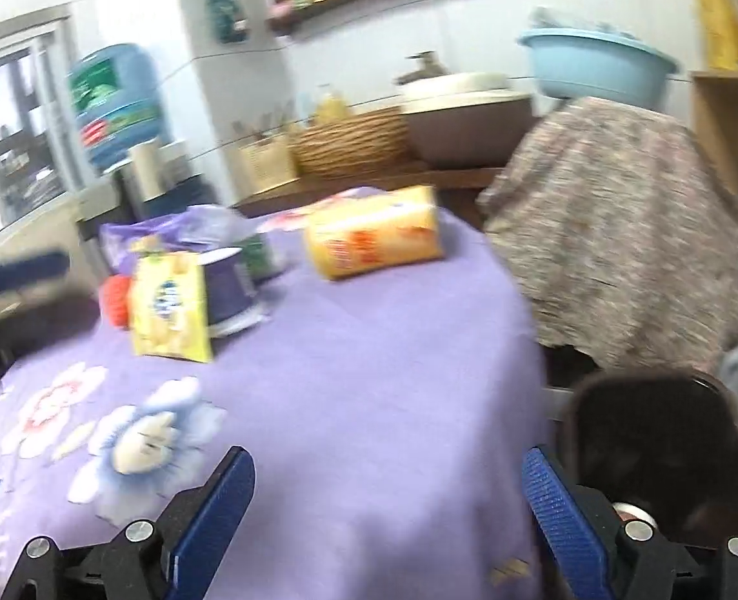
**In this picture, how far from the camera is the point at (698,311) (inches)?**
23.0 inches

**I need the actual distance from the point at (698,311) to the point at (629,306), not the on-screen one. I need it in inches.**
6.5 inches

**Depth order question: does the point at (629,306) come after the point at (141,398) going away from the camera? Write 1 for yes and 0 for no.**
1

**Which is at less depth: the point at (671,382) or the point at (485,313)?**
the point at (485,313)

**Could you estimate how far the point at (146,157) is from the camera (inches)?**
36.1 inches

